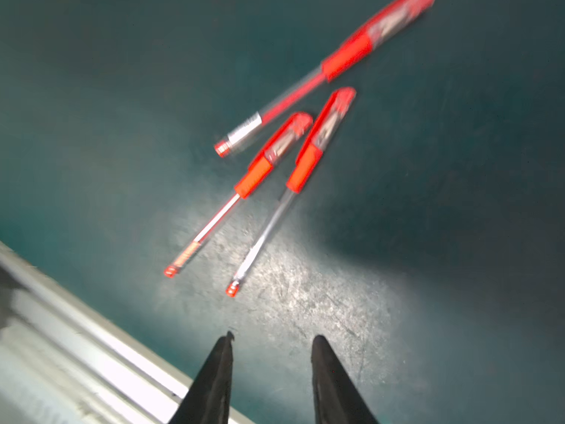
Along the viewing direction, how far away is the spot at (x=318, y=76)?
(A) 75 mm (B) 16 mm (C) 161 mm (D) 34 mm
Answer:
C
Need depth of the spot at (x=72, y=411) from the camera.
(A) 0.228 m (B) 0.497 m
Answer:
A
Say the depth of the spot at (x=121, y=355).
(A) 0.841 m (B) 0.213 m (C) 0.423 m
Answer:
B
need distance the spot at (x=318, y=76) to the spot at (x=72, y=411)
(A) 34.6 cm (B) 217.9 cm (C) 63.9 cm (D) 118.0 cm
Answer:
A
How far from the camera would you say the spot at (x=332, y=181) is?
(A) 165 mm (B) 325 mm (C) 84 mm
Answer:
A
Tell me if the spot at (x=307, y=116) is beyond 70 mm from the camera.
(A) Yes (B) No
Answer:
A
